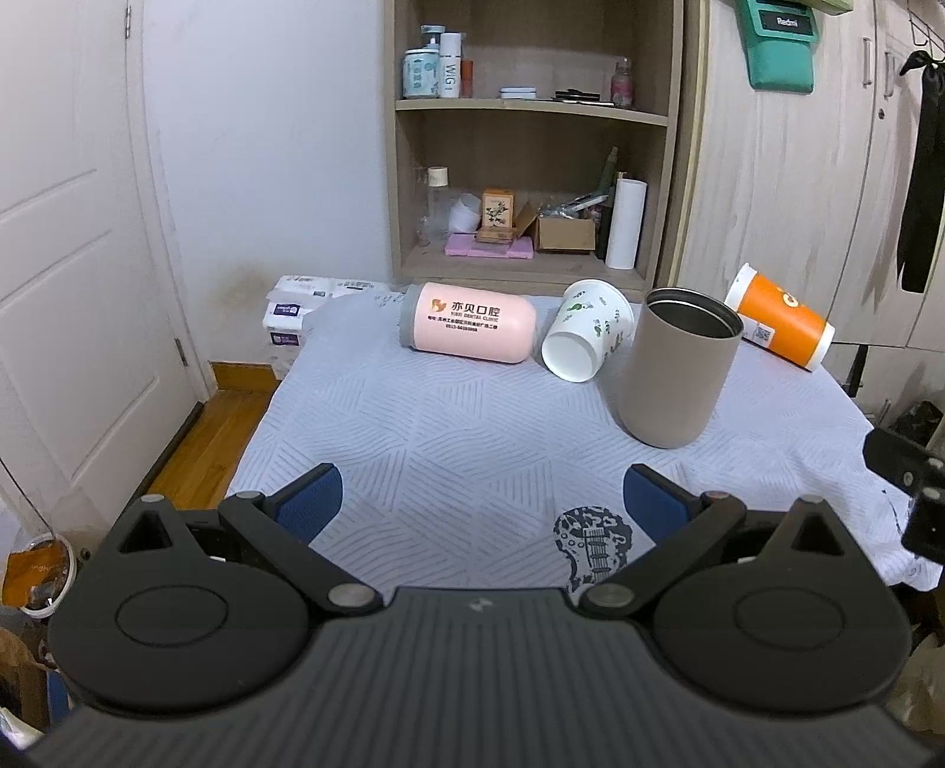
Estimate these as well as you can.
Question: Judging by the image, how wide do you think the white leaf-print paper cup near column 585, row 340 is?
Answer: Maybe 6.4 cm.

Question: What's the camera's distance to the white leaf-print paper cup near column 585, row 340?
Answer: Roughly 35.3 cm from the viewpoint.

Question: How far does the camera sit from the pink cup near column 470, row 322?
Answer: 37.2 cm or so.

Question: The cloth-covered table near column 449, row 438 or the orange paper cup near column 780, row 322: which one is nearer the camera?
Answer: The cloth-covered table is closer to the camera.

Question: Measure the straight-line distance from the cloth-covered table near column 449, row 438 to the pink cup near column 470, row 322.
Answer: Just about 10.4 cm.

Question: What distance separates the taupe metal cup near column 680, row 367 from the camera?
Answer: The depth is 26.9 cm.

